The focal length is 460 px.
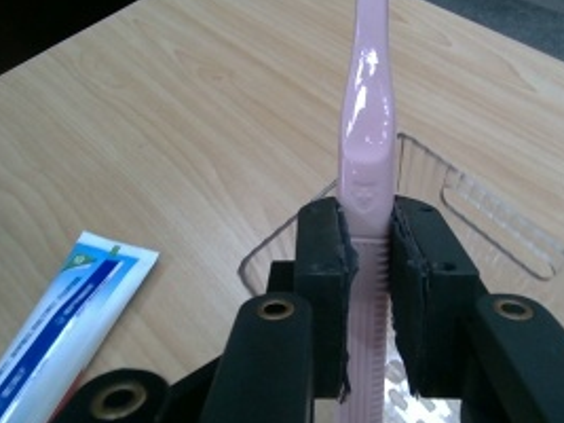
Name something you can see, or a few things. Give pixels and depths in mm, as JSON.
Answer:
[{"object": "toothbrush", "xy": [368, 115], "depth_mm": 95}]

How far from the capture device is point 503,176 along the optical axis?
306mm

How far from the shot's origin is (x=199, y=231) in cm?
31.8

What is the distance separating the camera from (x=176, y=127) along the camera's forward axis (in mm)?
377

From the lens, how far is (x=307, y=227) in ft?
0.297

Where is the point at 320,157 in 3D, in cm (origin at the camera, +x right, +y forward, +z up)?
(2.9, 33.8, 4.0)

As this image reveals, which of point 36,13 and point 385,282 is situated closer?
point 385,282

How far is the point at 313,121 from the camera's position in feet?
1.181

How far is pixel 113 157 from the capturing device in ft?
1.209

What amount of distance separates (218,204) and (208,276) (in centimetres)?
5.5

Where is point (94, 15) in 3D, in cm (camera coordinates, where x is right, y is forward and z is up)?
(-26.0, 66.2, 27.3)

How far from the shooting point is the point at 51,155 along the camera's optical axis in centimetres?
38.0

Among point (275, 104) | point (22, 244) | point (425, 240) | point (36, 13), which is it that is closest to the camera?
point (425, 240)

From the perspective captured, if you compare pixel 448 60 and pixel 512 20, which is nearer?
pixel 448 60

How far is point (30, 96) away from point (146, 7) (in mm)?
146

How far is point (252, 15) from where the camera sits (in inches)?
17.68

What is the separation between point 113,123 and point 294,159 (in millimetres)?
160

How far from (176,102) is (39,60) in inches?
6.38
